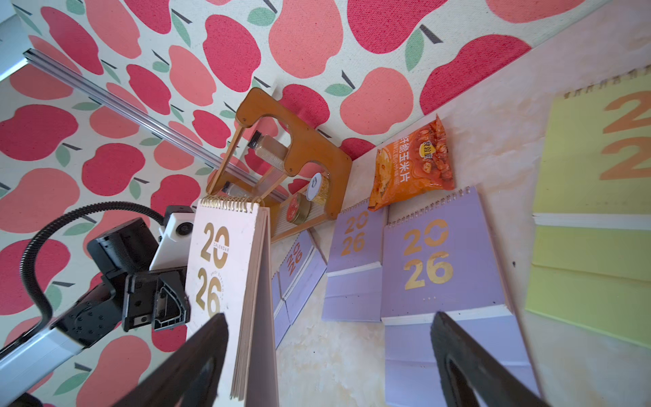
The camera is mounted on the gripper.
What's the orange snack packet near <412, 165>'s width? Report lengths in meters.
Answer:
Around 0.126 m.
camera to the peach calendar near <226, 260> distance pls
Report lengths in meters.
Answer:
Around 0.197 m.
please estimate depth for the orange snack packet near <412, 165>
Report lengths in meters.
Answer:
Around 0.355 m.
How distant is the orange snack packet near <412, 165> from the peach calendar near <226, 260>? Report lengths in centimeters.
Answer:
Around 28.8 cm.
